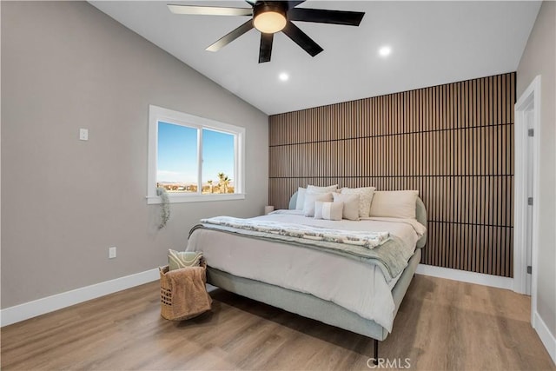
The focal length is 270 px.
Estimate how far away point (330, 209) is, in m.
3.51
